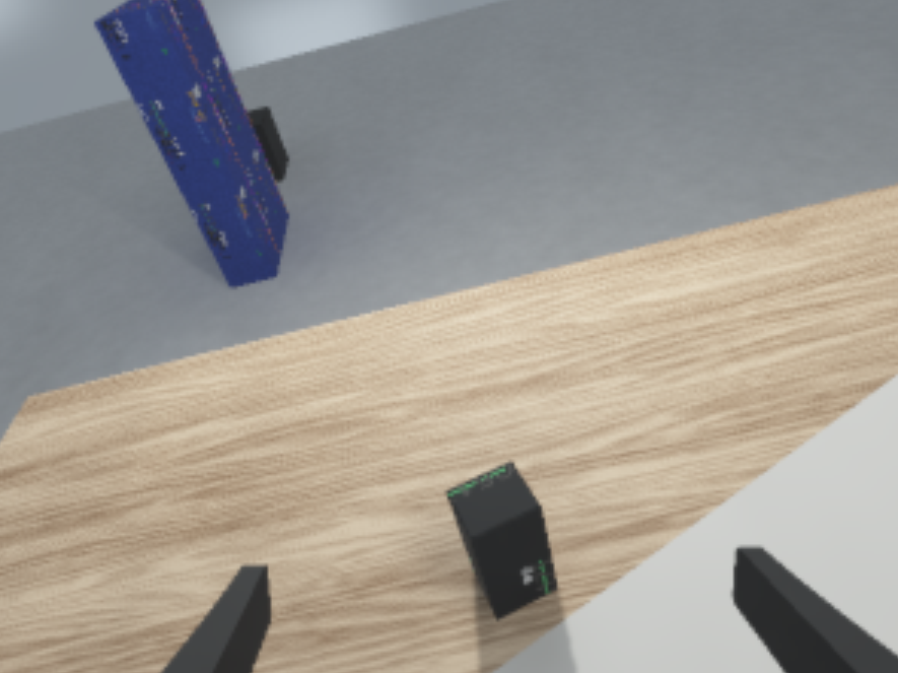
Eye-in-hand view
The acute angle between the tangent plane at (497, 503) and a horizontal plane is 1 degree.
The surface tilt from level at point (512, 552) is 90 degrees.
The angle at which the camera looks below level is 38 degrees.
